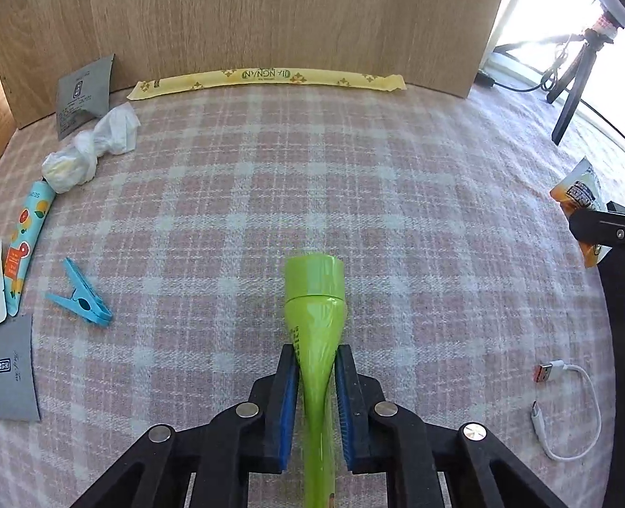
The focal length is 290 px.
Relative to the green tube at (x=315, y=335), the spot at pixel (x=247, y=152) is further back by 8.1 cm.
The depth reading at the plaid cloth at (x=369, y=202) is 17.6 cm.
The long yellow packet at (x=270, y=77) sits 21.4 cm from the camera.
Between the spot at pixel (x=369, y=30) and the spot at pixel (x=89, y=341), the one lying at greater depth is the spot at pixel (x=369, y=30).
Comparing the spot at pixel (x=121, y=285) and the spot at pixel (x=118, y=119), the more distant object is the spot at pixel (x=118, y=119).
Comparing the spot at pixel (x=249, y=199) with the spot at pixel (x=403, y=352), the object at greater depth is the spot at pixel (x=249, y=199).
